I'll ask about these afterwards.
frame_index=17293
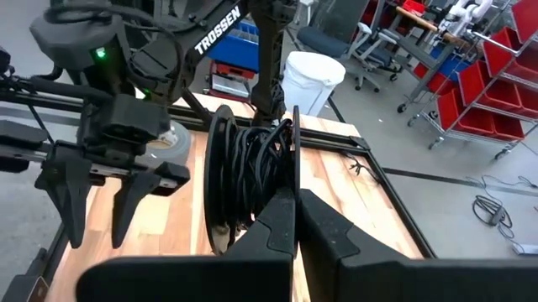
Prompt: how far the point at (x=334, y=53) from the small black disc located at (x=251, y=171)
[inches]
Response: 112.9in.

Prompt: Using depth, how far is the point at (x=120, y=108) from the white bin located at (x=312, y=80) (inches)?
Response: 66.6in.

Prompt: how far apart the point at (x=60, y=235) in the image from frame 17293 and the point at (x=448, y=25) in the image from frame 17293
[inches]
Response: 150.7in.

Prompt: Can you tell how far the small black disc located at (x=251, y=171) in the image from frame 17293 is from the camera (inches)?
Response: 4.8in.

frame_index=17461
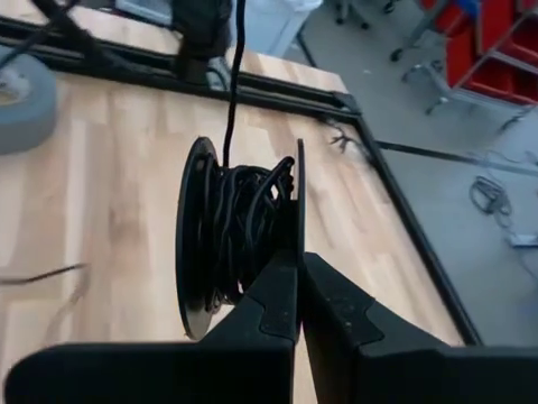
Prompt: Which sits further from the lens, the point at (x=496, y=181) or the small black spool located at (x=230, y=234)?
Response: The point at (x=496, y=181).

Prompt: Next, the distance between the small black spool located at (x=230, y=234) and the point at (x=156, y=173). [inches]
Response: 15.7in.

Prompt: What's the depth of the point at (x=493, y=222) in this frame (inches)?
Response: 96.2in.

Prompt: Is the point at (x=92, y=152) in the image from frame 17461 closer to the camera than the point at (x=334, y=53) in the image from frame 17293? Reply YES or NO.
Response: YES.

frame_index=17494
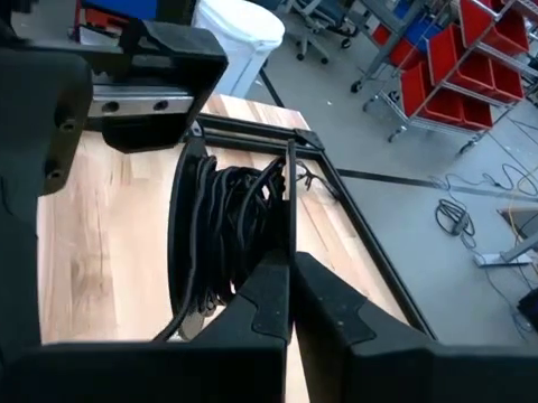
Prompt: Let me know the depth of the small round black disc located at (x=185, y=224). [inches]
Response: 4.7in.

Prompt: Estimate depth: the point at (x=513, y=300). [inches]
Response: 93.5in.

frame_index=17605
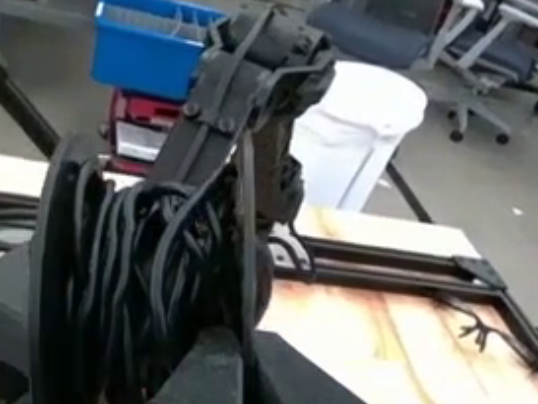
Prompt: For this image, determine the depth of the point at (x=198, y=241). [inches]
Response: 4.8in.

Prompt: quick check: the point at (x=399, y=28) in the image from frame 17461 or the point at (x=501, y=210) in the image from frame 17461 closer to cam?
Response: The point at (x=501, y=210) in the image from frame 17461.

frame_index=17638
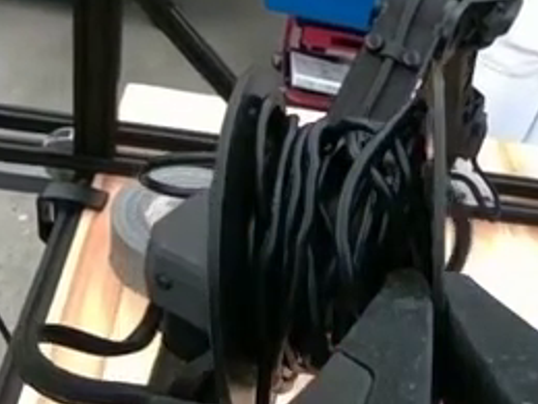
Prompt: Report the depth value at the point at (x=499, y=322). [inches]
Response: 3.2in.

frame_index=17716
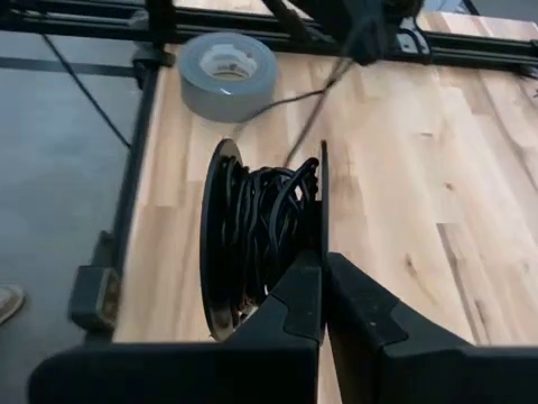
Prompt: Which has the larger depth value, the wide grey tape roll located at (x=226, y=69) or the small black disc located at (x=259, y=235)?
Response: The wide grey tape roll.

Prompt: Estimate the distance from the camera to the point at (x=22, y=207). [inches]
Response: 49.6in.

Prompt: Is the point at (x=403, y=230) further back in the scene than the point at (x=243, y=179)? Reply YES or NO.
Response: YES.

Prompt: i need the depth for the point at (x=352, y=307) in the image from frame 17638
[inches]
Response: 4.6in.

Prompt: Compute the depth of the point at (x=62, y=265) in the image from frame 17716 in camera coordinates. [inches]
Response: 45.7in.

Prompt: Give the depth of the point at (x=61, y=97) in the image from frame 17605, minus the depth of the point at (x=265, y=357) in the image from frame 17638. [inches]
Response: 101.0in.

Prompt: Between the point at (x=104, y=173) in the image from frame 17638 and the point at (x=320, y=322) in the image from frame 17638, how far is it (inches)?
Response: 24.8in.

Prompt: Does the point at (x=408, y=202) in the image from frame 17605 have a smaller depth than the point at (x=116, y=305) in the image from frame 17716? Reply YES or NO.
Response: NO.

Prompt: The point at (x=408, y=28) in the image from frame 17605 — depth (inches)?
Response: 123.4in.

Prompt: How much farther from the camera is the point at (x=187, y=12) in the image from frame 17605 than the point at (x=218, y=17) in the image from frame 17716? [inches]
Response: 68.0in.

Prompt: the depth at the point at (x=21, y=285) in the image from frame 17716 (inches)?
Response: 44.0in.

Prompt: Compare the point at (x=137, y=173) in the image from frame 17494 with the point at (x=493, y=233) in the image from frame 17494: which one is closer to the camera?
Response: The point at (x=137, y=173) in the image from frame 17494.

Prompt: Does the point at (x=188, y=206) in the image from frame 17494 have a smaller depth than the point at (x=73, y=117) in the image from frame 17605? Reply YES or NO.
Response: YES.

